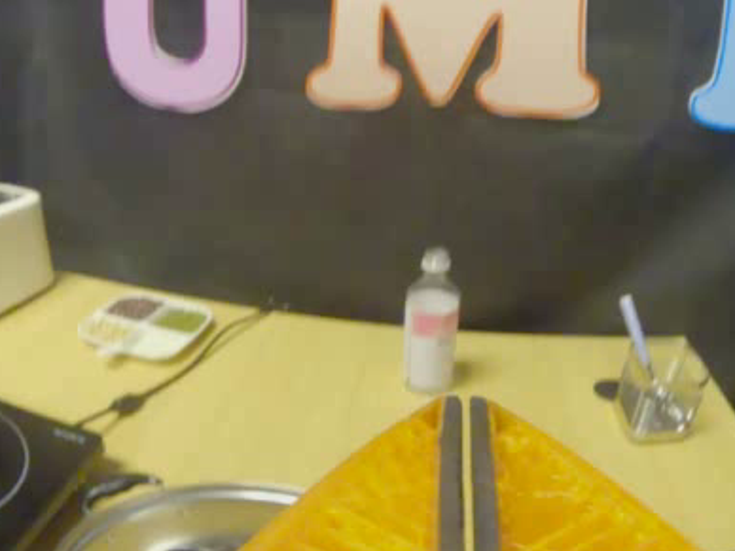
Query: If you measured from the camera, how much farther would the spot at <349, 319> be than the spot at <461, 383>?
Result: 7.3 inches
Query: What's the straight distance from the spot at <631, 55> over to the spot at <129, 108>?
Result: 27.6 inches
Query: Need depth of the spot at <129, 108> from the camera.
Result: 32.4 inches
Query: Find the depth of the spot at <715, 404>.
Result: 25.4 inches
Query: From where this photo was taken, how far away is the spot at <535, 110>?
Result: 27.5 inches
Query: Camera distance of the spot at <400, 10>?
Result: 26.4 inches
